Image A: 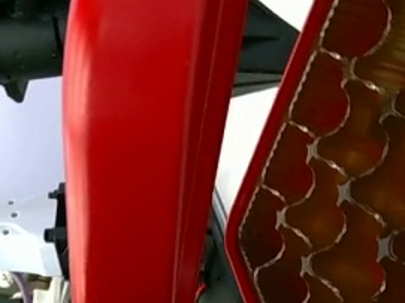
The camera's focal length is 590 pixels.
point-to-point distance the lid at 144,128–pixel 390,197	0.245 meters
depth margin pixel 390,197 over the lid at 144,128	0.225 meters
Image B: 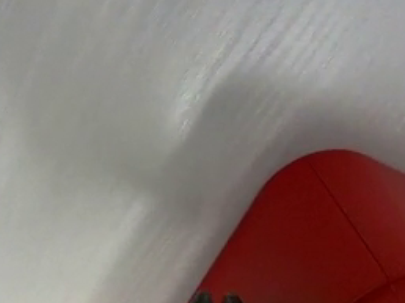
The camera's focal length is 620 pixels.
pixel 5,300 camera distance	0.165 meters
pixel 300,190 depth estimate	0.153 meters
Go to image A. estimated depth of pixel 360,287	0.280 meters
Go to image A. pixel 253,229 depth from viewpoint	0.371 meters
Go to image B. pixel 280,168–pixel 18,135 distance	0.066 meters
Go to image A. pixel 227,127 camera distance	0.590 meters
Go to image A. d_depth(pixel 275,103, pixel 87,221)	0.302 meters
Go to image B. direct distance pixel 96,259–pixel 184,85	0.053 meters
